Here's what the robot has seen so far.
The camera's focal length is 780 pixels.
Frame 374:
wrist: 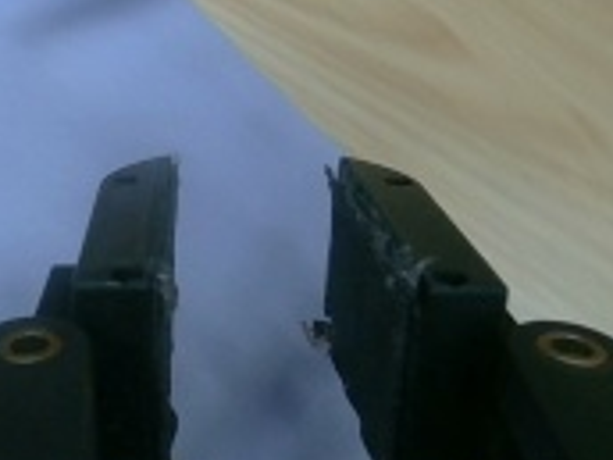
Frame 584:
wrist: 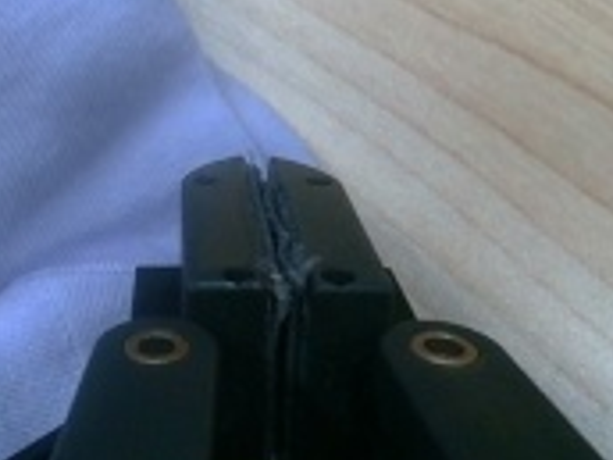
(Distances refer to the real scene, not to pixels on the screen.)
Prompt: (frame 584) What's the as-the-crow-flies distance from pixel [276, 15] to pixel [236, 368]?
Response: approx. 3.0in

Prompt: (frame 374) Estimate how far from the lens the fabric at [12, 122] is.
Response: approx. 5.8in

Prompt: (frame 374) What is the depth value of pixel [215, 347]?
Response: approx. 5.4in

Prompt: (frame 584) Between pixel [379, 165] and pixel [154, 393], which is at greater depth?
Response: pixel [379, 165]

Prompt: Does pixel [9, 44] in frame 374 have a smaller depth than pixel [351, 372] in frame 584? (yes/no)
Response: no

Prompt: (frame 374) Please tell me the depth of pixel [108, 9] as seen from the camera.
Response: approx. 6.3in

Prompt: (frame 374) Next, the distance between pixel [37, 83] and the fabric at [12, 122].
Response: approx. 0.4in

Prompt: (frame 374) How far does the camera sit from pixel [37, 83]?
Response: approx. 6.0in

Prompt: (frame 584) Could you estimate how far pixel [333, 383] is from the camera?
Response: approx. 3.1in

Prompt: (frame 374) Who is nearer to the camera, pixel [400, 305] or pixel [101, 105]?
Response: pixel [400, 305]

